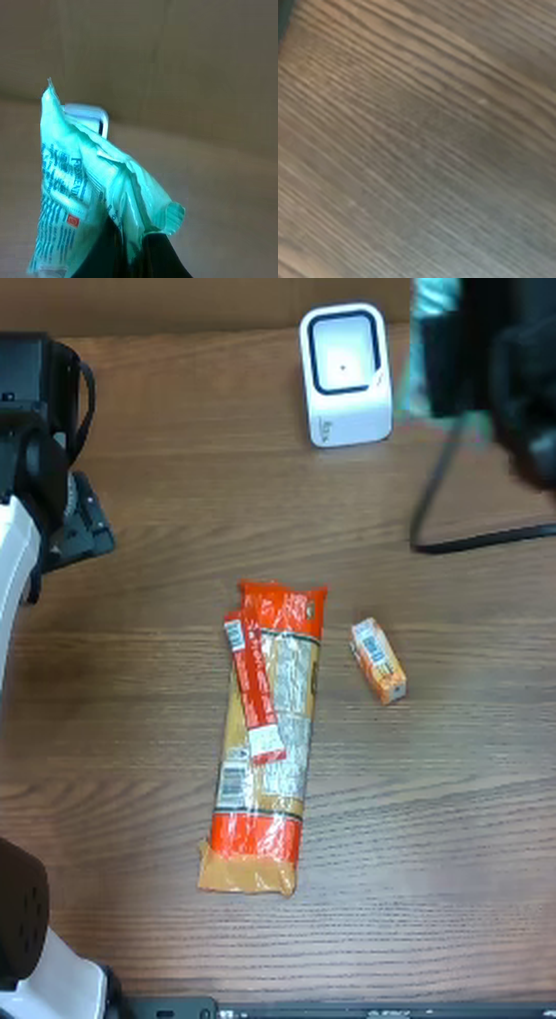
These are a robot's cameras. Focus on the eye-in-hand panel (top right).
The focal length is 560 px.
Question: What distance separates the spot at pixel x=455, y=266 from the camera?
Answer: Approx. 324 mm.

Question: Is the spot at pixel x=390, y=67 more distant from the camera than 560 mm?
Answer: No.

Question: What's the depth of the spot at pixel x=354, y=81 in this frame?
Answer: Approx. 335 mm.

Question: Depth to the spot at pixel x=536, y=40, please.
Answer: Approx. 293 mm.

